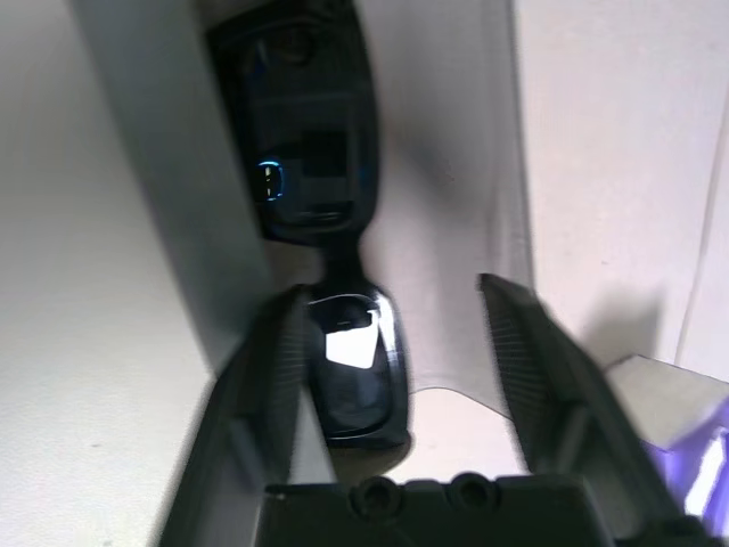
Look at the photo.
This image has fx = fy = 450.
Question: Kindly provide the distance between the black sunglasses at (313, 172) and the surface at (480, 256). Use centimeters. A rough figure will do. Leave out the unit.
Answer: 8

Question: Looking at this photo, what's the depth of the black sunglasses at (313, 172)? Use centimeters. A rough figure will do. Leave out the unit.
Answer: 12

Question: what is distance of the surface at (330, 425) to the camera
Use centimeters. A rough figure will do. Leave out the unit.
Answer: 14

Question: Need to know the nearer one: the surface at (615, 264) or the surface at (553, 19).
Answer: surface at (553, 19)

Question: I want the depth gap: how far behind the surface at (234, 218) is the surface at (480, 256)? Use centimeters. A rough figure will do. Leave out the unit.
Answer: 5

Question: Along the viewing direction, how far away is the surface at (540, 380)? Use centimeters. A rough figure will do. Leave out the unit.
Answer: 9

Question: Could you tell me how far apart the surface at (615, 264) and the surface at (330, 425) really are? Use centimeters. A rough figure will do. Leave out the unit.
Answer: 19

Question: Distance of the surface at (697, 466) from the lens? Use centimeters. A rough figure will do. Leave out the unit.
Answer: 22

